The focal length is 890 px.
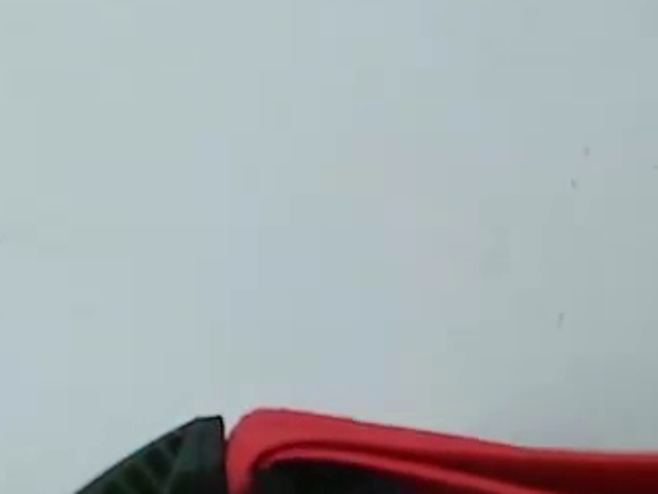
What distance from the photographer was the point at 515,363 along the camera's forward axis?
0.43 m

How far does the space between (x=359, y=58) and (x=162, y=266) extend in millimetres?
134

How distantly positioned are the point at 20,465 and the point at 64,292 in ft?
0.33

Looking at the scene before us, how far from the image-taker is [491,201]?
408mm

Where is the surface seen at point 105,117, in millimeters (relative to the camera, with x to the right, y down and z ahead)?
(-101, -59, 401)

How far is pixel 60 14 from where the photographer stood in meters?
0.39

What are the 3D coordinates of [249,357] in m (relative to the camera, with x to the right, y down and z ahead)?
(-0.039, 0.054, 0.433)

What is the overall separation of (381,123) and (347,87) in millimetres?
22

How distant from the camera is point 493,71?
1.297 feet

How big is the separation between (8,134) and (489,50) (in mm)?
218

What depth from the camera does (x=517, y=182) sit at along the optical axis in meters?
0.41

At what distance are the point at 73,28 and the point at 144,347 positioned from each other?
0.502 ft

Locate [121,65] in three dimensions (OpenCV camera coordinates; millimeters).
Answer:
(-92, -80, 395)

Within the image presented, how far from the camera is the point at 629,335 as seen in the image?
1.369ft

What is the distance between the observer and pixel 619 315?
41.5cm

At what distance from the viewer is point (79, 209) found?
0.41 meters

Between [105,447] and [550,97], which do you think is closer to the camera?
[550,97]

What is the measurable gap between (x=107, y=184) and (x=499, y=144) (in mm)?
179

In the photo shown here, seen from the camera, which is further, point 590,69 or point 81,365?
point 81,365

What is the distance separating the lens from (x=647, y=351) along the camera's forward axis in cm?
41.9
